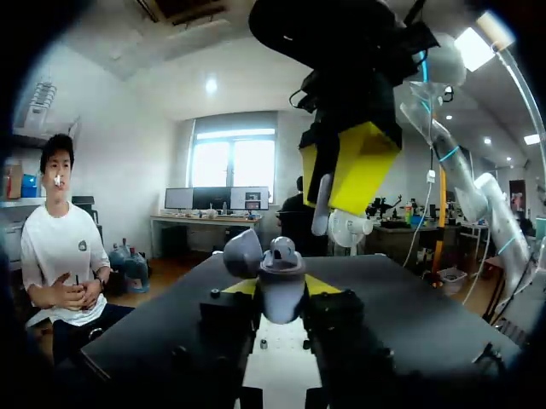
Input: which of the spot at (188, 123) and the spot at (273, 361) does the camera see from farther away
Output: The spot at (188, 123)
Input: which of the spot at (198, 96) and the spot at (403, 332) does the camera see from farther away
Output: The spot at (198, 96)
Input: which of the spot at (182, 302) and the spot at (136, 216) does the camera see from farther away
Output: The spot at (136, 216)
Input: Are the camera and the spot at (415, 253) separated by more than 3 m? Yes or no?
Output: No
